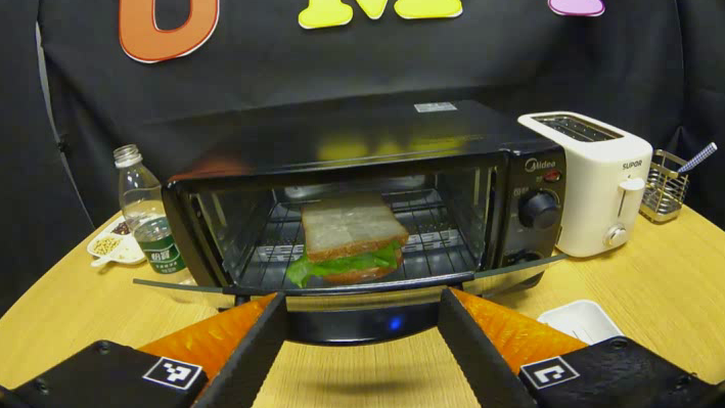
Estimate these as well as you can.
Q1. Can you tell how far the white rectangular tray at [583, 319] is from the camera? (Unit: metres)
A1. 0.23 metres.

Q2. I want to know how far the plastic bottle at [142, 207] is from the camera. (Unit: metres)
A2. 0.29 metres.

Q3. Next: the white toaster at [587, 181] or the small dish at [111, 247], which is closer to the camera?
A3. The white toaster.

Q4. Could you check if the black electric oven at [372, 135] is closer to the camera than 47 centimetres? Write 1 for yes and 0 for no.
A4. 1

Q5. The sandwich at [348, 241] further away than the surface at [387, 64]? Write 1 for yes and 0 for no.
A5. 0

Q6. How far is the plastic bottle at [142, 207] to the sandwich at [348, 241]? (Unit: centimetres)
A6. 22 centimetres.

